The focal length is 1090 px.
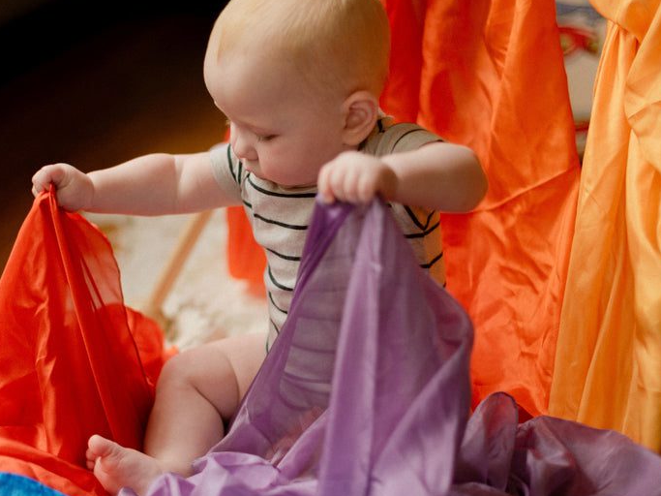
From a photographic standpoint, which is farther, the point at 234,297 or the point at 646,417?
the point at 234,297

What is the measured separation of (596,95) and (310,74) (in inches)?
10.2

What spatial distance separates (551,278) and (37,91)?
1330 millimetres

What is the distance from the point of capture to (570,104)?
101cm

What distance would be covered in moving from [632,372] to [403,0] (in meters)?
0.42

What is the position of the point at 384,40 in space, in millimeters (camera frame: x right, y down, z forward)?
(41, -157, 829)

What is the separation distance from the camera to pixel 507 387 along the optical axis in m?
1.02

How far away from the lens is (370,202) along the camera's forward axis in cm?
71

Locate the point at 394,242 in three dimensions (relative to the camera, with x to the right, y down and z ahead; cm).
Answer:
(4, 0, 71)

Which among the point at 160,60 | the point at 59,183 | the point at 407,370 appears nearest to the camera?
the point at 407,370

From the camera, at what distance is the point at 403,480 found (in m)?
0.70

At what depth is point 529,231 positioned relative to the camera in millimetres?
1028

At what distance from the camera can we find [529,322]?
40.1 inches

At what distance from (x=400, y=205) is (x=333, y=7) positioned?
0.17 m

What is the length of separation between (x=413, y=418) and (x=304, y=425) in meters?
0.17

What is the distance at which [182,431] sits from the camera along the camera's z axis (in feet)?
2.97

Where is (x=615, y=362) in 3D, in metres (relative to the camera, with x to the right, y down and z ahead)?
(0.23, 0.09, 0.88)

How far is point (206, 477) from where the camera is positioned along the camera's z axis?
80cm

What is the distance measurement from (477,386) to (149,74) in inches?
51.5

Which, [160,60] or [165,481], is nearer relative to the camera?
[165,481]

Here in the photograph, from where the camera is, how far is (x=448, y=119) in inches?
42.2

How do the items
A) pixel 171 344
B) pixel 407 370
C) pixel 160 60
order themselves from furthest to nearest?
pixel 160 60
pixel 171 344
pixel 407 370

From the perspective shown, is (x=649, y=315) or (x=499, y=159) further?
(x=499, y=159)
